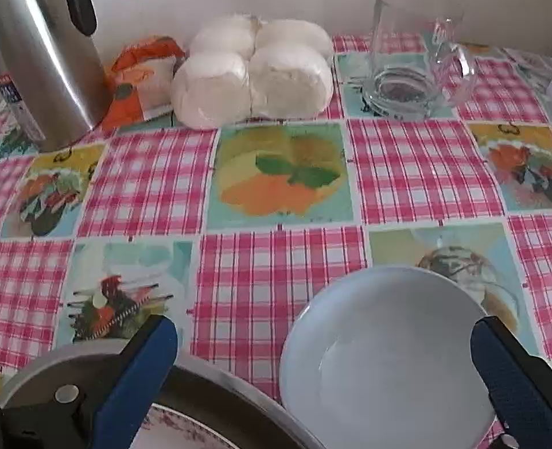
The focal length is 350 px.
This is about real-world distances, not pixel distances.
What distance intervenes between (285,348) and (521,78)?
44.1cm

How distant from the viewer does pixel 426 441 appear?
14.6 cm

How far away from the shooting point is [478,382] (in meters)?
0.150

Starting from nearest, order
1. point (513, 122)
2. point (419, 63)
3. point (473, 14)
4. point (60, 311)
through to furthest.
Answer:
point (60, 311) < point (419, 63) < point (513, 122) < point (473, 14)

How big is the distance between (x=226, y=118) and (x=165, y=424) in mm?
261

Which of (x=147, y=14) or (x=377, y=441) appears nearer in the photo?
(x=377, y=441)

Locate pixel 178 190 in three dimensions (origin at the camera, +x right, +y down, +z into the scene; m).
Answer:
(-0.084, -0.029, 0.294)

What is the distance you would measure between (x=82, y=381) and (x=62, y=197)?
21.9 cm

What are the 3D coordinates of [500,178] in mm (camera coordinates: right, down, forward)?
(198, -41, 266)

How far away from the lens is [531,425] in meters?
0.058

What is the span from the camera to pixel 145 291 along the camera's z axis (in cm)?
24.8

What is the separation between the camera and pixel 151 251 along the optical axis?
10.46 inches

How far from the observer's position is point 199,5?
414mm

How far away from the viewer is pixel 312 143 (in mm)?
307

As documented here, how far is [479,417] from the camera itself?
13.6 centimetres

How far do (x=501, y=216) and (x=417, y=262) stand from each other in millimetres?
90

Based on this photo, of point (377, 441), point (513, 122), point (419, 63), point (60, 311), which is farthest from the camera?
point (513, 122)

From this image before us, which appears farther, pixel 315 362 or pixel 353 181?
pixel 353 181

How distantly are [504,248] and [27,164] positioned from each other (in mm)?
507

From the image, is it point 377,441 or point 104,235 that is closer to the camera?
point 377,441

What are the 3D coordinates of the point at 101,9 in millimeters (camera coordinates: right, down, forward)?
(-267, -307, 400)

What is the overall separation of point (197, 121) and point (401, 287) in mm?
238

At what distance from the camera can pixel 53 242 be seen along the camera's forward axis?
0.282 m
